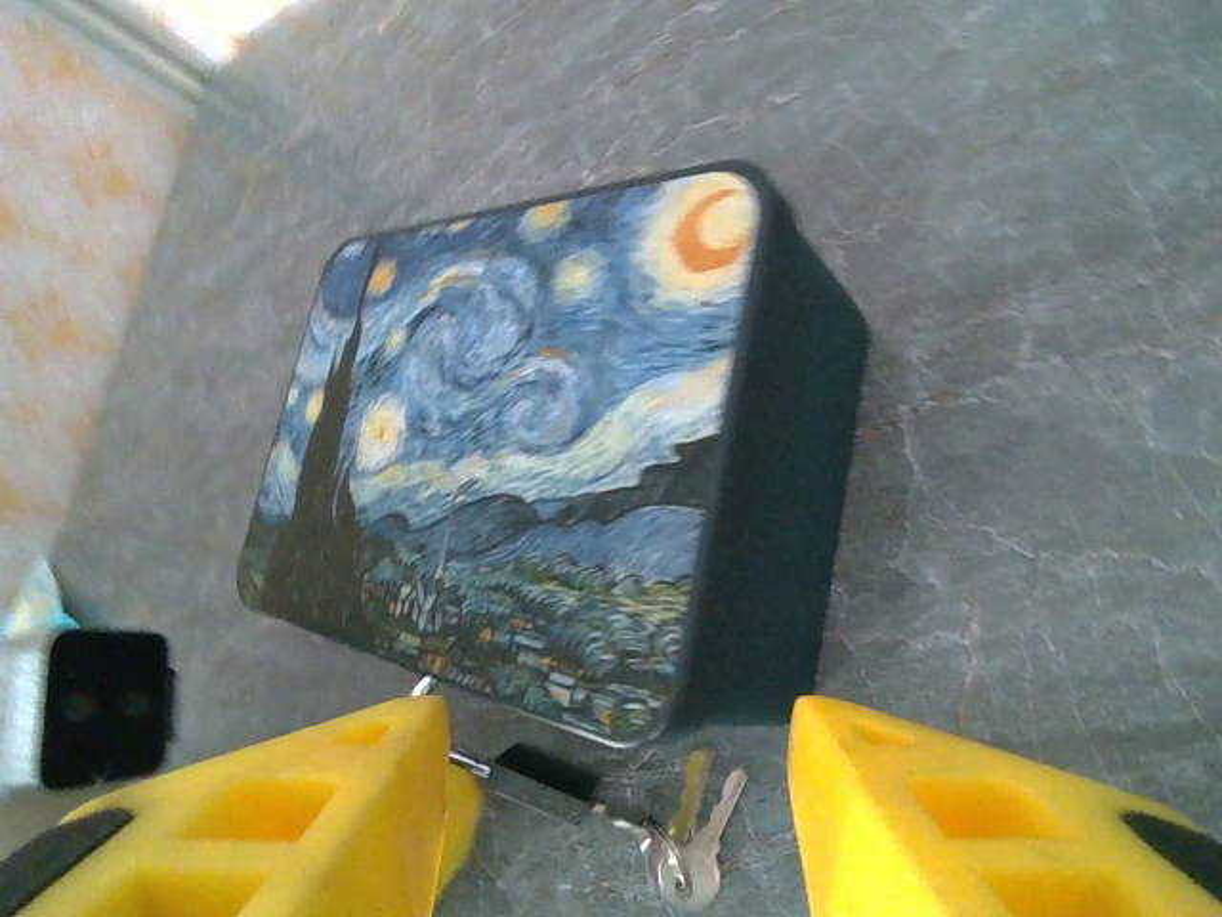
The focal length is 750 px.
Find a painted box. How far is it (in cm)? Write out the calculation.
Position in the image: (554, 488)
Opposite edges: (512, 704), (600, 190)
Size in the image = √((600 − 512)² + (704 − 190)²) = 521 px
Actual size ≈ 12.6 cm
Depth = focal length × actual size / size in the image = 750 × 12.6 / 521 = 18.1 cm
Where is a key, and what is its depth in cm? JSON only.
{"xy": [701, 864], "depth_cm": 20.5}
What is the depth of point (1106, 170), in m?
0.19
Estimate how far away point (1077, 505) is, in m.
0.18
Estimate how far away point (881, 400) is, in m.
0.21
